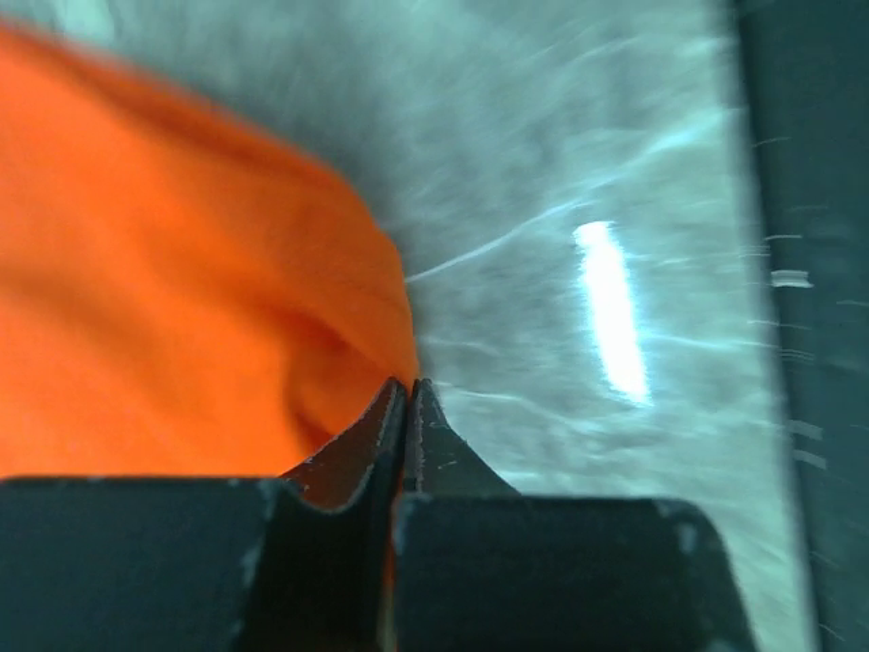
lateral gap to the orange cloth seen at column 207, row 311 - 7 cm left
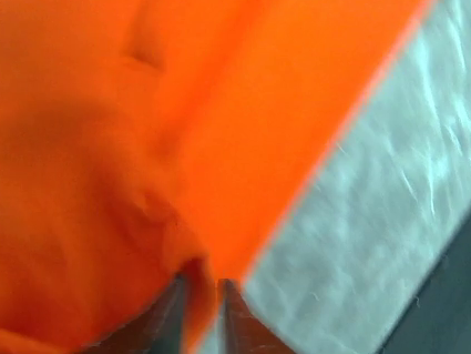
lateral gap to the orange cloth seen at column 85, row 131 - 4 cm left
